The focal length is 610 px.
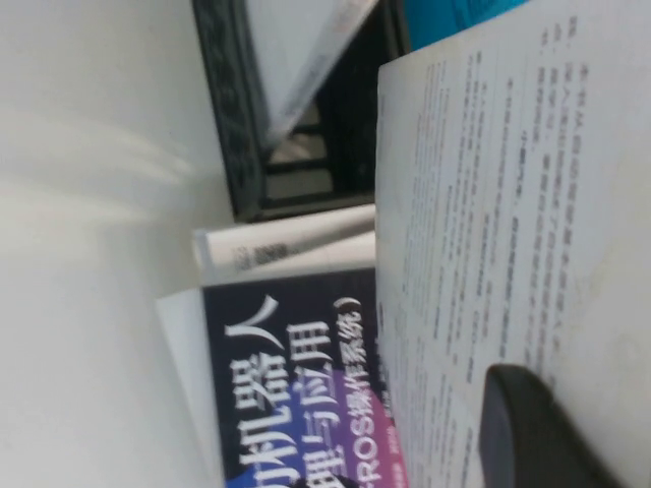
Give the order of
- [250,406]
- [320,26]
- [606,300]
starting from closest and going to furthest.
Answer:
[606,300] < [320,26] < [250,406]

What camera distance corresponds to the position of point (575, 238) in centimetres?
9.4

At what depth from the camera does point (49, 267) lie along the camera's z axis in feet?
1.313

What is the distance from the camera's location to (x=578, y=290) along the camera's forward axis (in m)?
0.093

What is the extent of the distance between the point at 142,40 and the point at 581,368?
41.8 cm

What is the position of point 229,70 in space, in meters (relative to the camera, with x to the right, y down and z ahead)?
(-0.054, -0.107, 0.364)

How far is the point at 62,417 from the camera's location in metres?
0.391

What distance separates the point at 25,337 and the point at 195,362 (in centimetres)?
12.6

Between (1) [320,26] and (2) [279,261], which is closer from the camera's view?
(1) [320,26]

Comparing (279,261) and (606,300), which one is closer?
(606,300)

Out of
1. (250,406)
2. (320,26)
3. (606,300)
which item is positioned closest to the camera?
(606,300)

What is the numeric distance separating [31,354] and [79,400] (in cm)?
4.2

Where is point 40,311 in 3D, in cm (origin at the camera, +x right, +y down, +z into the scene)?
(-17.9, 3.8, 39.5)

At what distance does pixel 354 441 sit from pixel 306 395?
0.128ft

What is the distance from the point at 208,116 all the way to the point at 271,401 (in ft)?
0.713

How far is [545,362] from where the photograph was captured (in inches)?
4.02

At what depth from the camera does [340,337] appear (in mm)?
356

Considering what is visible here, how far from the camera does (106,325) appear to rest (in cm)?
40.7

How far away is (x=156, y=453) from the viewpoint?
40.7cm

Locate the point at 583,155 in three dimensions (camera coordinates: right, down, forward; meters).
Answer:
(0.039, -0.015, 0.093)

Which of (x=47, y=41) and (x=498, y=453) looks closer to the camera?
(x=498, y=453)

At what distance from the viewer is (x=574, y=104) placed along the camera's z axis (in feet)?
0.313
